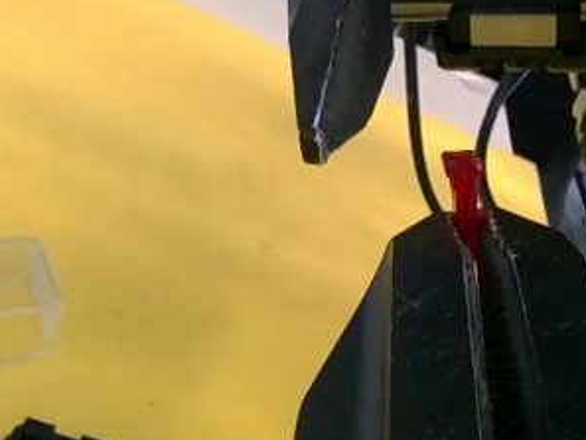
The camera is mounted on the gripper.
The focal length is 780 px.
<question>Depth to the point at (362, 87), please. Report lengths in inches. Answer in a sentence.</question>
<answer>The photo places the point at (362, 87) at a depth of 5.8 inches.</answer>
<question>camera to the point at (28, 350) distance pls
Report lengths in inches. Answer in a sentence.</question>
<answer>As far as I can tell, the point at (28, 350) is 10.5 inches from the camera.</answer>
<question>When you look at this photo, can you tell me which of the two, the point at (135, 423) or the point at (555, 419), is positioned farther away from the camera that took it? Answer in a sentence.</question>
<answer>Depth comparison of the point at (135, 423) and the point at (555, 419): the farther is the point at (135, 423).</answer>
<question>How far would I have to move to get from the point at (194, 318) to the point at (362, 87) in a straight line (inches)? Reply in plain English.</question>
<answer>Straight-line distance, the point at (194, 318) to the point at (362, 87): 7.0 inches.</answer>
